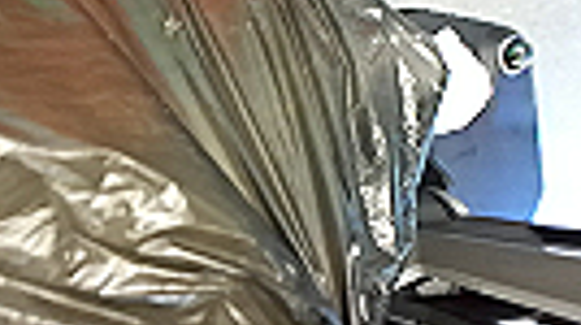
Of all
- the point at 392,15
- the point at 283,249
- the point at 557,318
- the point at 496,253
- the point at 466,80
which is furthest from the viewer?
the point at 466,80

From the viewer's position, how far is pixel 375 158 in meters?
0.15

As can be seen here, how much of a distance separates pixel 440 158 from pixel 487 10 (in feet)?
2.12

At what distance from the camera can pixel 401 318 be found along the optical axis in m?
0.32

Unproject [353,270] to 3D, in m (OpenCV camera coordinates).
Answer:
(0.022, 0.039, 0.140)

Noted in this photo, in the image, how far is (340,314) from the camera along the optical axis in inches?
5.39

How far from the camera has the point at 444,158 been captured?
0.54 meters

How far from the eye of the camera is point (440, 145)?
53.9 cm

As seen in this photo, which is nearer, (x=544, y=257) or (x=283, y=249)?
(x=283, y=249)

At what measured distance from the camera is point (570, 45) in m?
1.11

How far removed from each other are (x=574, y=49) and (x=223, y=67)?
1.28 m

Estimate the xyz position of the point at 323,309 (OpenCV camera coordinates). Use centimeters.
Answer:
(1.1, 5.1, 13.4)

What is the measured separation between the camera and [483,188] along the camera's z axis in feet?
1.85

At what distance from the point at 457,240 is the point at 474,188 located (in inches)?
11.29

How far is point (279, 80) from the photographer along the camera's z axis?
14.3 centimetres

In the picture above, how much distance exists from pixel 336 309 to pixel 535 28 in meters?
1.17

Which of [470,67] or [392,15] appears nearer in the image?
[392,15]

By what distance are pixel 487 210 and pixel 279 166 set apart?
0.51m

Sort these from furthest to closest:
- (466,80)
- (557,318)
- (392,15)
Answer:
(466,80), (557,318), (392,15)

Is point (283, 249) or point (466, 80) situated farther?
point (466, 80)

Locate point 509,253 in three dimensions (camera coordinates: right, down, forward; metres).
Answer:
(0.146, 0.061, 0.274)

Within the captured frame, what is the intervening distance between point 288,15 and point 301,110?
39 mm

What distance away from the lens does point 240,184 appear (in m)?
0.13
